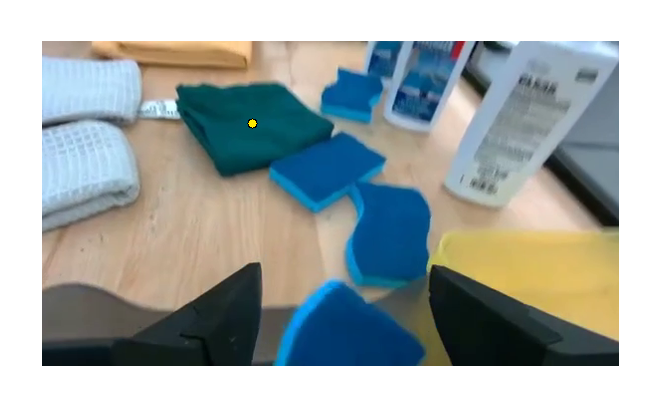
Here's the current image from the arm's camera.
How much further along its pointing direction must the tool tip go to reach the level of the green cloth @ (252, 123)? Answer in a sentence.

Only counting the approach direction, the green cloth @ (252, 123) is forward of the fingertip plane by 24.4 cm.

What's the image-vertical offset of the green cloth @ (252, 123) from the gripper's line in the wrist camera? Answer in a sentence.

In the gripper's frame, the green cloth @ (252, 123) sits relative to its pointing line, up or down, at 3.6 cm up.

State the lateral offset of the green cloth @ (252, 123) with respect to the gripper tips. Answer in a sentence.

I need to move sideways to line up with the green cloth @ (252, 123), and the move is 7.7 cm to the left.

